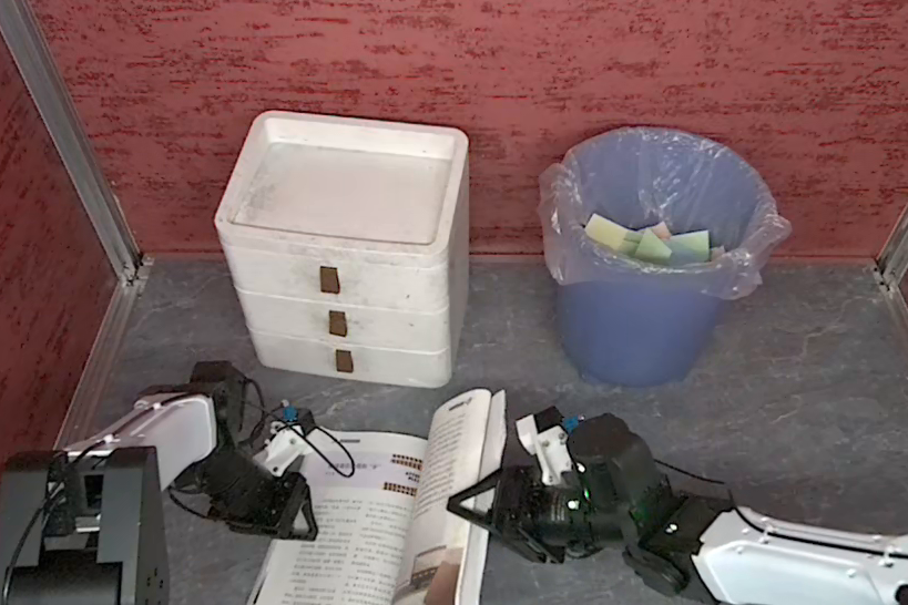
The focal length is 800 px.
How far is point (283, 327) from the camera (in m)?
1.013
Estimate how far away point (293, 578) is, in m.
0.908
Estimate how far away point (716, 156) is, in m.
0.978
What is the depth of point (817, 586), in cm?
54.8
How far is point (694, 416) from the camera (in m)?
1.069
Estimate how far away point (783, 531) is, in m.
0.593
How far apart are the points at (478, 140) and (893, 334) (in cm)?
66.5
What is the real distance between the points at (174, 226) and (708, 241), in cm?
78.6
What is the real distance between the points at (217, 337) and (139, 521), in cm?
65.6
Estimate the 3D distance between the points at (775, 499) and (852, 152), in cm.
49.9
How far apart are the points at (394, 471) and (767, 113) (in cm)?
67.6
